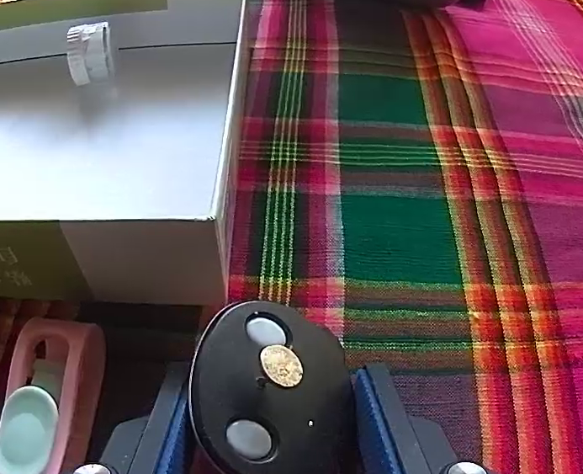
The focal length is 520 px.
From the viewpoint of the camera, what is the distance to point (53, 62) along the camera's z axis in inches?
8.79

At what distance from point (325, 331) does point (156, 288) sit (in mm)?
45

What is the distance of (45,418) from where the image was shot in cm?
9.9

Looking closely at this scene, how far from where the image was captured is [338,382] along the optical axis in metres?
0.12

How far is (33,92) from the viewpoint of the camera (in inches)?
8.19

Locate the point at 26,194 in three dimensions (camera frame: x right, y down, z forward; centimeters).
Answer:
(-9.4, -1.5, 16.8)

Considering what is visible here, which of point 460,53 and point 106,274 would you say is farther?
point 460,53

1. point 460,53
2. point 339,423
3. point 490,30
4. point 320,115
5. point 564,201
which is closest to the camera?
point 339,423

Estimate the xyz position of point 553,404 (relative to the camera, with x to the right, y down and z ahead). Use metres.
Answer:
(0.072, 0.045, 0.123)

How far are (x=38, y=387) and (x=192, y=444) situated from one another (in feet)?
0.12

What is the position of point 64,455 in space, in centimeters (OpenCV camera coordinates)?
(-4.8, 4.7, 9.6)

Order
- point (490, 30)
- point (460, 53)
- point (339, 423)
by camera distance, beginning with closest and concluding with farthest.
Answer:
point (339, 423) < point (460, 53) < point (490, 30)

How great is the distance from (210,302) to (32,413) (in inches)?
2.20

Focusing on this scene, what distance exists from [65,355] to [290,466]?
2.33 inches

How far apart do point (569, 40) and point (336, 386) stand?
0.855 feet

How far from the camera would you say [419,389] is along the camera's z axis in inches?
5.02

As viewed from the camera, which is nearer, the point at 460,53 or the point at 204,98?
the point at 204,98

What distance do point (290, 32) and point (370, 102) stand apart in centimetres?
6.6

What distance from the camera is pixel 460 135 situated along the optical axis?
194 mm

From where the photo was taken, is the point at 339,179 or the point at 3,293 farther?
the point at 339,179

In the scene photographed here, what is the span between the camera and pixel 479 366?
0.432ft

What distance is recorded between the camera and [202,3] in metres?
0.21

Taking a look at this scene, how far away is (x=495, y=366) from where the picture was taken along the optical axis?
0.13 metres
